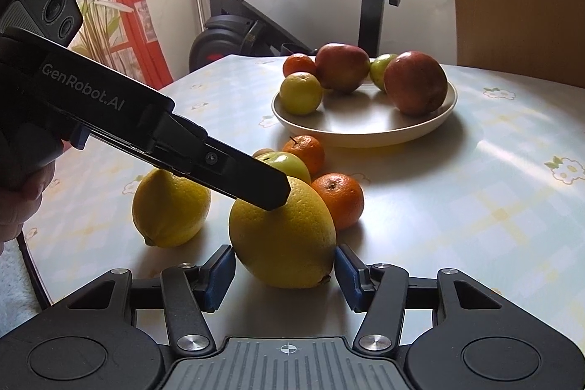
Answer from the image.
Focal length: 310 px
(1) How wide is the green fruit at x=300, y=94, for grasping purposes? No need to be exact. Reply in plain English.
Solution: About 46 millimeters.
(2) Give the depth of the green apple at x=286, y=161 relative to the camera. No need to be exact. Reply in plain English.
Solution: It's roughly 204 millimeters from the lens.
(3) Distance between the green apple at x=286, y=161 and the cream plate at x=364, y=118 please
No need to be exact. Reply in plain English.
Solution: Just about 143 millimeters.
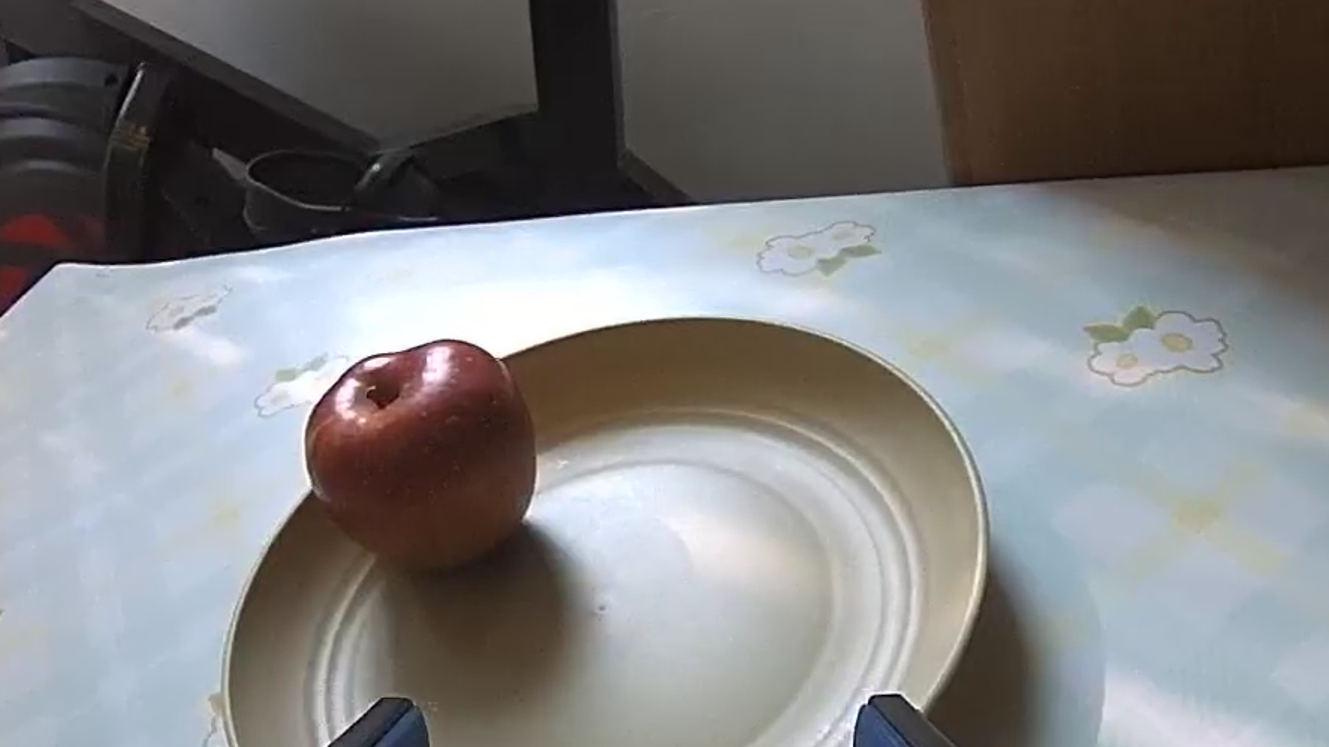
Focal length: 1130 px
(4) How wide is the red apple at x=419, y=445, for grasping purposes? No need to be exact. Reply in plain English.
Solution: About 61 millimeters.
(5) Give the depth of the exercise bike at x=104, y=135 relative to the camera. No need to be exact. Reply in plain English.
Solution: It's roughly 903 millimeters from the lens.
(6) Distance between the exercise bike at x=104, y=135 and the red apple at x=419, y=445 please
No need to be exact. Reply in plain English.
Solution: Just about 804 millimeters.
